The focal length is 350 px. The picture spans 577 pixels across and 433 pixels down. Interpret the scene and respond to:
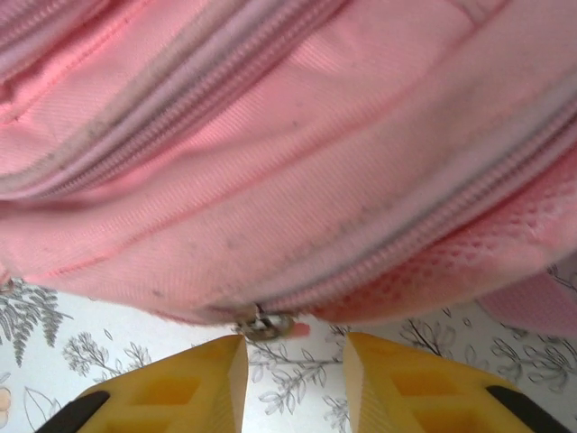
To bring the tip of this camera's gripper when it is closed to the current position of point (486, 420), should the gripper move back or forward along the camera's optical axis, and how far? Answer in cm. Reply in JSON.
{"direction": "back", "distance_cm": 3.9}

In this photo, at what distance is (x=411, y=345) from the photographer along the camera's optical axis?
136 mm

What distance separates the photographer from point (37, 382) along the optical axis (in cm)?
16.4

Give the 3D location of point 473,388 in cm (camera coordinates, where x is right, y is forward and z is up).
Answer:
(3.3, 6.2, -3.1)

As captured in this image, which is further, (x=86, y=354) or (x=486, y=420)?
(x=86, y=354)

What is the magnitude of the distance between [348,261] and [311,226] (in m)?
0.013

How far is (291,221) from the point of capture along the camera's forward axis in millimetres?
92

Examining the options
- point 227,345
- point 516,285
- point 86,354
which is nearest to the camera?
point 227,345

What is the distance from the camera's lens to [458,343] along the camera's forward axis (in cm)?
13.3

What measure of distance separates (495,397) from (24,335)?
0.660 feet

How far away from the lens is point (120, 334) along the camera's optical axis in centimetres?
16.1

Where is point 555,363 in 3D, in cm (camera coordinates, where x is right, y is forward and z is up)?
(9.5, 12.5, -5.3)

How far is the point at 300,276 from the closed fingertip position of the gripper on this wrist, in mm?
20

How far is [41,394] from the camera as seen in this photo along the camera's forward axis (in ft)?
0.533

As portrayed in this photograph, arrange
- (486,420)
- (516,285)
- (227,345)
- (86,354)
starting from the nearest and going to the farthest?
(486,420) → (227,345) → (516,285) → (86,354)

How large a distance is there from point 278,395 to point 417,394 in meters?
0.085

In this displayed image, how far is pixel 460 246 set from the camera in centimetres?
9.9

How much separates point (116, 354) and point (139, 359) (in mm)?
12

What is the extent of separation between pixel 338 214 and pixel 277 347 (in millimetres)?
79

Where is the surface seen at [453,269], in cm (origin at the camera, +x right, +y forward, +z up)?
(4.6, 10.0, -1.5)

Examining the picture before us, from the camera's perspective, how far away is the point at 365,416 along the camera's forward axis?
0.234ft

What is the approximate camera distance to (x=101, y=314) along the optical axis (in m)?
0.165

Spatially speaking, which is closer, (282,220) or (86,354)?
(282,220)

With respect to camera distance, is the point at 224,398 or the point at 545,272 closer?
the point at 224,398

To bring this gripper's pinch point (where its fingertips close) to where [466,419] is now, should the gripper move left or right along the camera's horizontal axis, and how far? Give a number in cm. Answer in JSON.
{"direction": "right", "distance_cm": 2.8}

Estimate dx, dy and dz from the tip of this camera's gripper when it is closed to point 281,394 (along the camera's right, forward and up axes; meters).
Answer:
(-0.005, 0.048, -0.036)

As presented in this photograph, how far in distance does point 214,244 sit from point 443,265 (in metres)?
0.065
